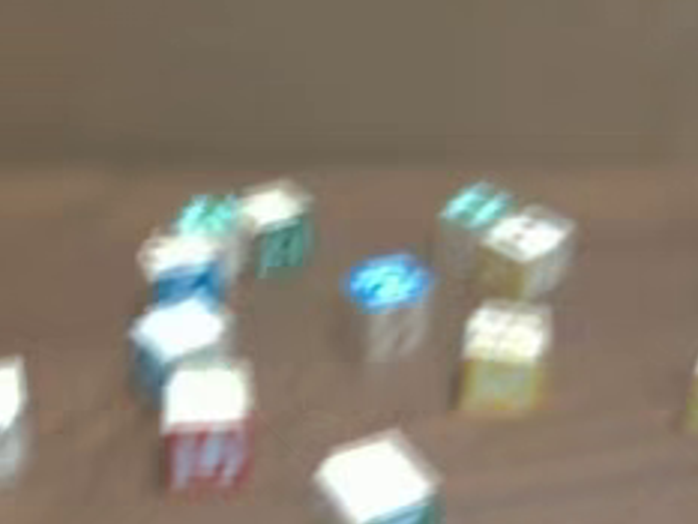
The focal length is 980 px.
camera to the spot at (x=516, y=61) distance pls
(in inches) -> 24.8in.
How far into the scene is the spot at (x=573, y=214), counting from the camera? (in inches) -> 23.3in.
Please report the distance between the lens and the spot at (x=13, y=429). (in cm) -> 35.8cm.
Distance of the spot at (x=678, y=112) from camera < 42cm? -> No.
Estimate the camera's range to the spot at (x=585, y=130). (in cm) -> 65.9cm.
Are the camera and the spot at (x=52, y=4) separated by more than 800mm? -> No.
